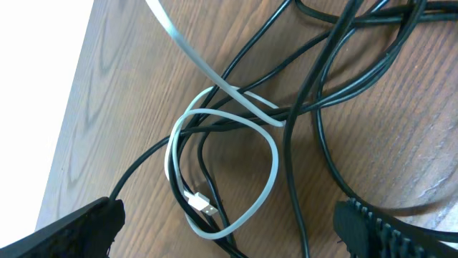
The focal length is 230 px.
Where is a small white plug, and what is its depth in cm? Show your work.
Position in the image: (199, 201)
Endpoints: (189, 195), (215, 213)
Apparent span = sqrt((215 - 189)^2 + (213 - 195)^2) = 32 px
True span: about 3.0 cm
Distance = focal length * true span / apparent span = 230 * 3.0 / 32 = 21.6 cm
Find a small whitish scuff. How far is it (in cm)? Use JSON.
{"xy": [438, 183], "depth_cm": 12.7}
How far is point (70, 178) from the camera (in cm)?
39.9
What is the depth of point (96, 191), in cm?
34.2
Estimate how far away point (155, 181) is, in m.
0.265
